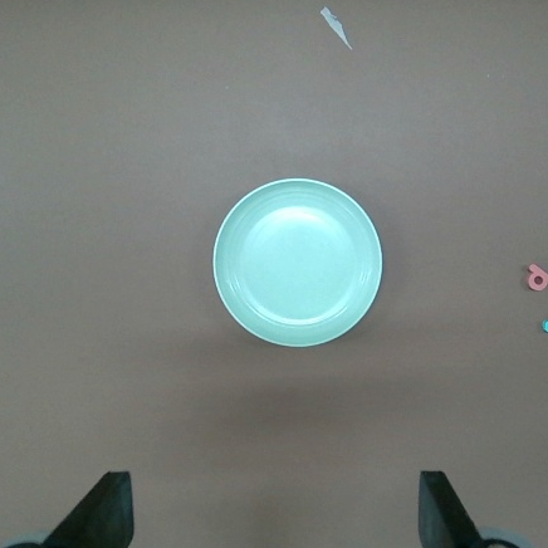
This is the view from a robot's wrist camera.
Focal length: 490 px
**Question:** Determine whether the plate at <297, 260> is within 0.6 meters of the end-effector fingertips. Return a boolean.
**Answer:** True

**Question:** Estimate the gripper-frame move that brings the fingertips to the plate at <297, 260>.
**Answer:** Left 0.003 meters, up 0.070 meters, forward 0.432 meters

